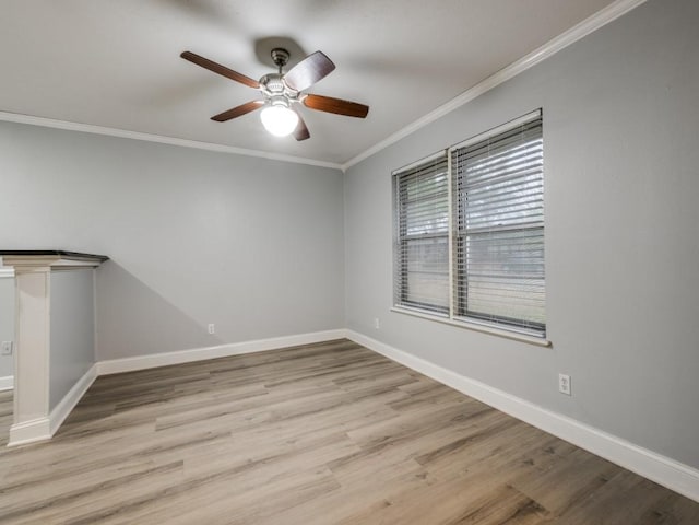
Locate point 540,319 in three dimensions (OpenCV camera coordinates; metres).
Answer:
(1.27, 0.38, 2.11)

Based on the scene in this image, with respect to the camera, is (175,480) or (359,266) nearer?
(175,480)

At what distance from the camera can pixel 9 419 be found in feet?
7.33

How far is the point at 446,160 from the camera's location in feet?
9.26

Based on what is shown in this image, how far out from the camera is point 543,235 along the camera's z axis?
6.75 feet

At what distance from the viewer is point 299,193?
13.5 ft

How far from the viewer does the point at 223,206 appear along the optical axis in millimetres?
3670

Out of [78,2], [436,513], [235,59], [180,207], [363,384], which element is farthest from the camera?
[180,207]

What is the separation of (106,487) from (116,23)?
8.09 ft

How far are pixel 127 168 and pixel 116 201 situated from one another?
36 cm

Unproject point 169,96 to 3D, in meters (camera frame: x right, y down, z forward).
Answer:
(-1.45, -1.34, 2.56)

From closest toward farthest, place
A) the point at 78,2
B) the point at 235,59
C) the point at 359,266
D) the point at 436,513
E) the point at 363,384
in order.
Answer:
the point at 436,513 → the point at 78,2 → the point at 235,59 → the point at 363,384 → the point at 359,266

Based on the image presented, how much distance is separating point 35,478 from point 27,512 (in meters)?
0.29

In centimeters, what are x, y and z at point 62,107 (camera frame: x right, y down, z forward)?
(-245, -132, 270)

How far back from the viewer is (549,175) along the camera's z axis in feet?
6.57

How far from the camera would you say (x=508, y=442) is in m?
1.90

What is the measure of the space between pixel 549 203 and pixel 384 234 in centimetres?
182

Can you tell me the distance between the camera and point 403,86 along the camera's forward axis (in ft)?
8.09

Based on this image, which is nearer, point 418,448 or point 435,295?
point 418,448

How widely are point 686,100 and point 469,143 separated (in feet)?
4.18

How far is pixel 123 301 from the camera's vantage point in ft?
10.6

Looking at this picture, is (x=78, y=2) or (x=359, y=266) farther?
(x=359, y=266)

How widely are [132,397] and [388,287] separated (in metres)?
2.56
